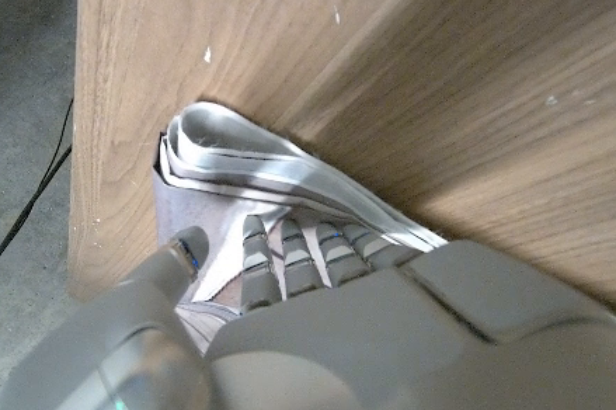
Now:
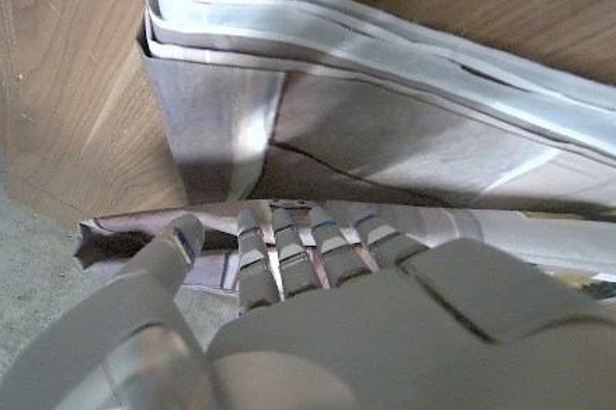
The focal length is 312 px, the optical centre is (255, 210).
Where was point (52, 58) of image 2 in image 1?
[127, 211]
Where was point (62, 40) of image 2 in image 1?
[137, 201]
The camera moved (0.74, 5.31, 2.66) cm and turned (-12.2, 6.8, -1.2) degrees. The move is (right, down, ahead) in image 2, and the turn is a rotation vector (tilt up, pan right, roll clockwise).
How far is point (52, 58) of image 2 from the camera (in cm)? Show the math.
Match in image 1: (127, 211)
Lens distortion: small, but non-square pixels can throw off triangulation
Depth ≈ 27.4 cm
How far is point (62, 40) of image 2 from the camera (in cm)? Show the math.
Match in image 1: (137, 201)
Lens distortion: small, but non-square pixels can throw off triangulation
Depth ≈ 25.0 cm
